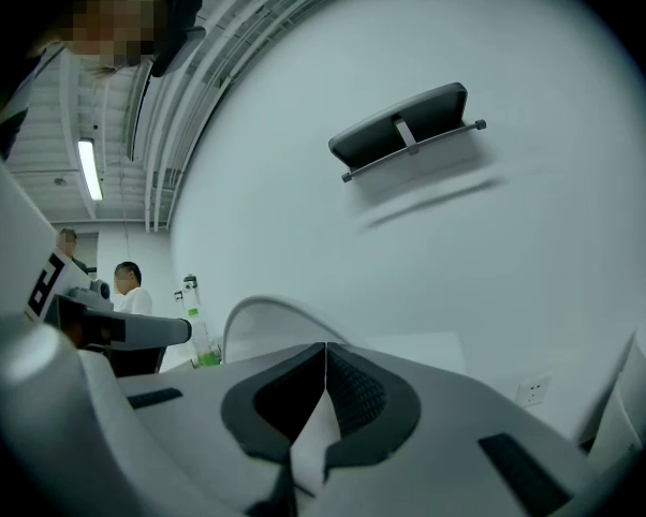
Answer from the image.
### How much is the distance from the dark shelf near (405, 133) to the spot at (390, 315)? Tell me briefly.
Close to 14.0 inches.

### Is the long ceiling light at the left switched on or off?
Switched on

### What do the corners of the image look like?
The corners are darkened, with black areas around the edge of the wide, curved view.

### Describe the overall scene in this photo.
The view looks along a large white wall in an indoor room, with a grey and black gripper at the bottom. A dark object with a bar along its edge is mounted high on the wall, and there is a power outlet lower down on the right. On the left, people can be seen beneath a ceiling with exposed pipes and a bright light.

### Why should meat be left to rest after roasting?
Resting lets the juices settle back through the meat, so less runs out when it is cut.

